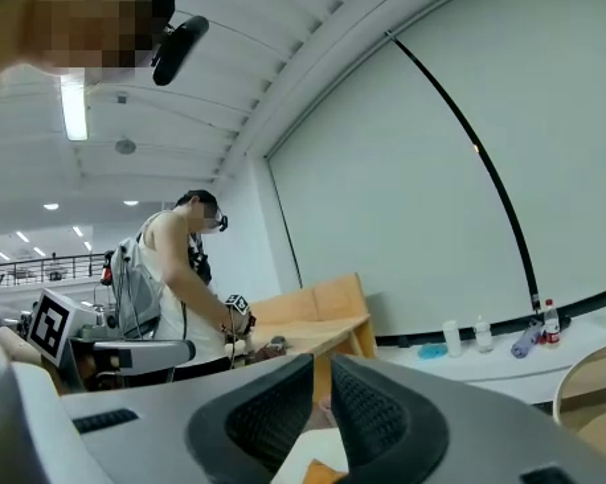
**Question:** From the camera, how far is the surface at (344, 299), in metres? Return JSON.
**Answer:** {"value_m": 1.227}

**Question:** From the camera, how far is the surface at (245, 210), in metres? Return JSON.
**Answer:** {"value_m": 2.273}

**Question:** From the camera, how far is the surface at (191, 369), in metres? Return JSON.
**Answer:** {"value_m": 0.575}

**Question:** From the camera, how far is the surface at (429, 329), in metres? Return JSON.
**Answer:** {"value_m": 1.027}

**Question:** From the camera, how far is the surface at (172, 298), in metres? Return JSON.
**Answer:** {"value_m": 0.621}

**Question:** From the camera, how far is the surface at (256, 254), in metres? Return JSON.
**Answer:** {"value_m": 2.119}

